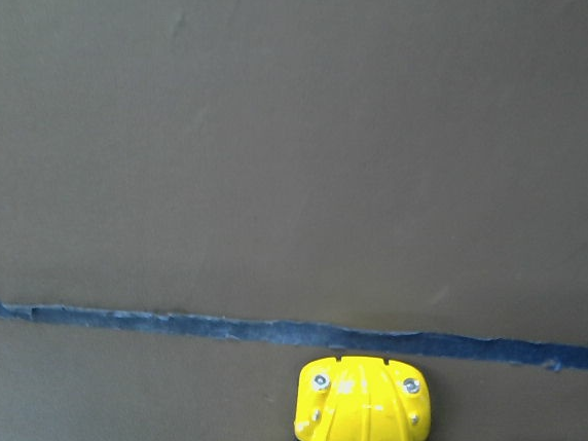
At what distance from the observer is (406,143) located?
16.7 cm

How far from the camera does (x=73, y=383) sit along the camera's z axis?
0.18 m

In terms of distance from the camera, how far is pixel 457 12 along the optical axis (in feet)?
0.52

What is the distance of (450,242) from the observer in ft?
0.57

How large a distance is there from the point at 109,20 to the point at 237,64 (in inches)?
1.77

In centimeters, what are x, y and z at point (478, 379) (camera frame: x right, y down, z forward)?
(7.1, 6.1, 18.1)

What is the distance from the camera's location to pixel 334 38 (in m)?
0.16

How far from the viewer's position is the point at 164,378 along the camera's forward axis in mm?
184

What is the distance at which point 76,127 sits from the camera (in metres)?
0.17

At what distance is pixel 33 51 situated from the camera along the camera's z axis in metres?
0.16

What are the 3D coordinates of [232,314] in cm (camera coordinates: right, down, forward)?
(-2.3, 3.5, 17.9)

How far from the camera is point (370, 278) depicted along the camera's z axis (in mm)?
175

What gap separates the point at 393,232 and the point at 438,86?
0.05 meters

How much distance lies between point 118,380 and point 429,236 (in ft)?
0.43

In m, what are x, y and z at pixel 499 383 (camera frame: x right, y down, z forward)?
(0.079, 0.063, 0.181)

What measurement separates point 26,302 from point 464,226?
16.4 centimetres

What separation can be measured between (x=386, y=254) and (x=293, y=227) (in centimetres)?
3.5
